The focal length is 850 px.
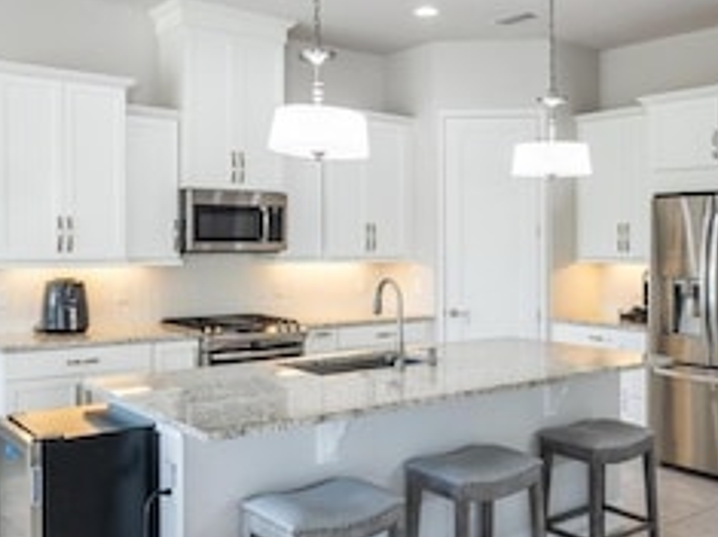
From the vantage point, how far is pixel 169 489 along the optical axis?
115 inches

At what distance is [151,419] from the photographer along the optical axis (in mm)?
2972

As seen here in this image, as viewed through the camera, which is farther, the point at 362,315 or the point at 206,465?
the point at 362,315

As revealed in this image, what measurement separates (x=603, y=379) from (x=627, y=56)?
319cm

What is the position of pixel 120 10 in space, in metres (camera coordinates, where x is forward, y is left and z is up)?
(5.60, 1.51, 1.67)

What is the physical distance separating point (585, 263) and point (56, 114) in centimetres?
376

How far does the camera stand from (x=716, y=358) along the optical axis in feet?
16.3

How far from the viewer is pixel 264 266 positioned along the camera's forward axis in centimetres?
617

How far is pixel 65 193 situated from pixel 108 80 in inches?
28.0

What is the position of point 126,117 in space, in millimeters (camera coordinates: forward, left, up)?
(5259, 1381, 915)

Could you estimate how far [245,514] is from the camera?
2.89m

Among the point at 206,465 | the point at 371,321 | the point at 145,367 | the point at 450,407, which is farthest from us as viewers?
the point at 371,321

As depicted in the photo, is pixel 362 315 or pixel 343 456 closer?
pixel 343 456

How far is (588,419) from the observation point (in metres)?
4.01

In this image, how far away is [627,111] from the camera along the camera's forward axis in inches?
230

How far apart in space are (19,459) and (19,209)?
236 centimetres

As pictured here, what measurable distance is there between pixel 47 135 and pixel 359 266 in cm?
246

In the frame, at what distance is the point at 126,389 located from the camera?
127 inches

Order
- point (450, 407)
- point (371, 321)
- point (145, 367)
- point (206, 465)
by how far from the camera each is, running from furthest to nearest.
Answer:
point (371, 321), point (145, 367), point (450, 407), point (206, 465)

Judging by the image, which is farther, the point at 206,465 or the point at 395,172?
the point at 395,172

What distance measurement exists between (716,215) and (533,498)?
8.01 ft

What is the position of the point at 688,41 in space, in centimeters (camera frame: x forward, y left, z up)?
(591, -238, 163)

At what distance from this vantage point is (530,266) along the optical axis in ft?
19.8
